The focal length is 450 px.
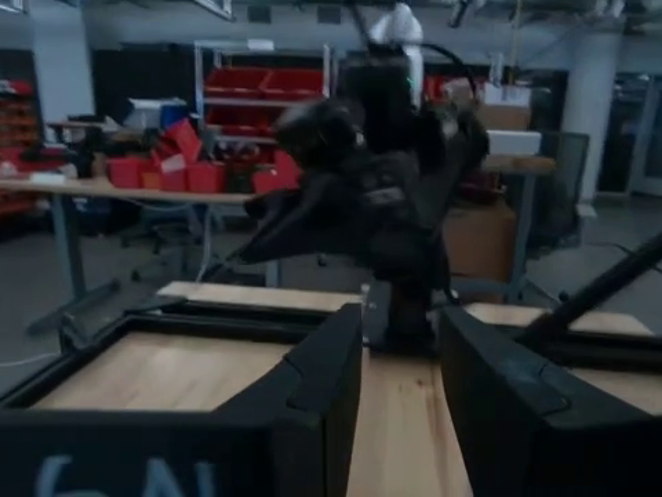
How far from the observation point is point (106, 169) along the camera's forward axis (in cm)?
228.4

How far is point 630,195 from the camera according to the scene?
4968 mm

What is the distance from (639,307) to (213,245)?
298.8 cm

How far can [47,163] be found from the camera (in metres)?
2.501

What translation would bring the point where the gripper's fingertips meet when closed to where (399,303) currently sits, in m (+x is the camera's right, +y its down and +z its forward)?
(0.067, 0.048, 0.443)

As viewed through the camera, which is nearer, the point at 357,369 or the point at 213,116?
the point at 357,369

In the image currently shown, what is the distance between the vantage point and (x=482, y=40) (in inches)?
183.48

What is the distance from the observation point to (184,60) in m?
4.756

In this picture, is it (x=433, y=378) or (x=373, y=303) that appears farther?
(x=373, y=303)

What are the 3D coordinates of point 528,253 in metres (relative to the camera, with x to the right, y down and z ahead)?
(1.043, 0.025, 2.273)

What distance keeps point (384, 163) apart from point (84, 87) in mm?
5553

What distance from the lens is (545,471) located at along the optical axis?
55 millimetres

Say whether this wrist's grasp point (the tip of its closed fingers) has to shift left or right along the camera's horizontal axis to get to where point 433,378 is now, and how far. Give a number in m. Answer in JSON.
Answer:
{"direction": "right", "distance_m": 0.098}

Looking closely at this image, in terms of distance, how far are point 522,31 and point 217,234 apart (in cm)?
381.4

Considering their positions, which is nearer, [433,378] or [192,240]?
[433,378]

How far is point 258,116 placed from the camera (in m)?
3.942

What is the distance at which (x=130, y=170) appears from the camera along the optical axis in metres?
2.181

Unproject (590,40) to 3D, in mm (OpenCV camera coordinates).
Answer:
(2778, -2221, 4544)

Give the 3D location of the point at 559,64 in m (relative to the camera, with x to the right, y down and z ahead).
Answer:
(2.479, -2.001, 4.651)

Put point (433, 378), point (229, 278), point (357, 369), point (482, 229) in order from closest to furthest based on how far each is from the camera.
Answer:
1. point (357, 369)
2. point (433, 378)
3. point (482, 229)
4. point (229, 278)

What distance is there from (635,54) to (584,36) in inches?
23.75

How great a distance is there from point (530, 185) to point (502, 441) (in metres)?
2.127

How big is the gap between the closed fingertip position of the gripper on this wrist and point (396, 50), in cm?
33.5

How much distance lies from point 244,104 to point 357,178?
12.566 feet

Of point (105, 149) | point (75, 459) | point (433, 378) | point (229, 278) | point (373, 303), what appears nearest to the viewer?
point (75, 459)

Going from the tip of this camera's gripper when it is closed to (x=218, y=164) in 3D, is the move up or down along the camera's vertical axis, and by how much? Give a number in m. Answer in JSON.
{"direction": "up", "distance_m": 0.398}

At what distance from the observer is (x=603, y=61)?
4579mm
